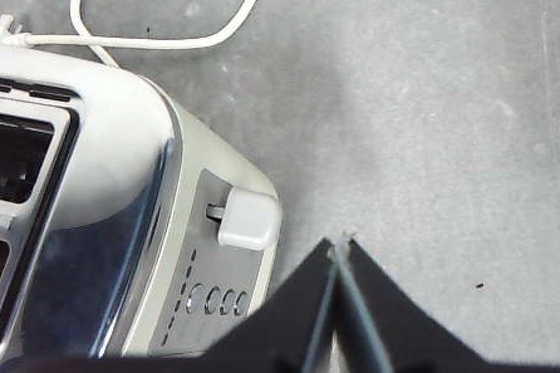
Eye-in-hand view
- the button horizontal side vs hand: left
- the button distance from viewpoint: 33 centimeters
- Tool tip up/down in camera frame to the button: down
